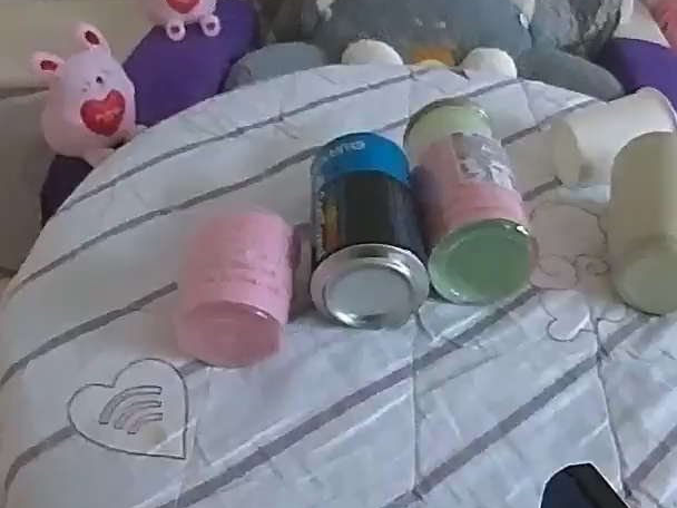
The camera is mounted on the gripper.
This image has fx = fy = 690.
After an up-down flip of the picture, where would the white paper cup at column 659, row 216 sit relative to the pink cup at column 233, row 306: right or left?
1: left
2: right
2
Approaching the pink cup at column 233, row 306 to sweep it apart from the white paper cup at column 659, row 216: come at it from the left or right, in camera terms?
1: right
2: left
1
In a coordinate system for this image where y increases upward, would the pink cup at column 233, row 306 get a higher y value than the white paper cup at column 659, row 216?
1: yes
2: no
2
